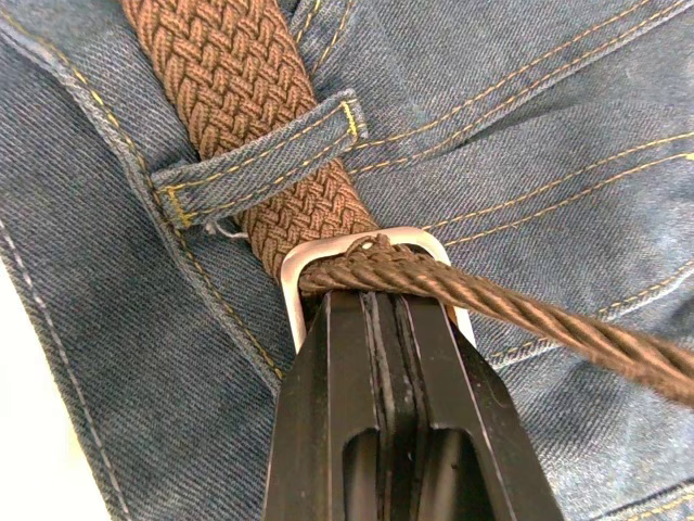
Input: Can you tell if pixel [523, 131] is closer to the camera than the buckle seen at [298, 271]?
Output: No
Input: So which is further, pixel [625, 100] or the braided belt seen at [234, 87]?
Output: pixel [625, 100]
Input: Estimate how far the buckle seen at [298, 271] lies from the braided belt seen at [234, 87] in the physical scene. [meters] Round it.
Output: 0.04
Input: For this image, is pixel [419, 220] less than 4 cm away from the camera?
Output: No
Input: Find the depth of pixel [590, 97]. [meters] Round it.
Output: 0.13
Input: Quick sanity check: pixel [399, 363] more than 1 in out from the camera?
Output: Yes
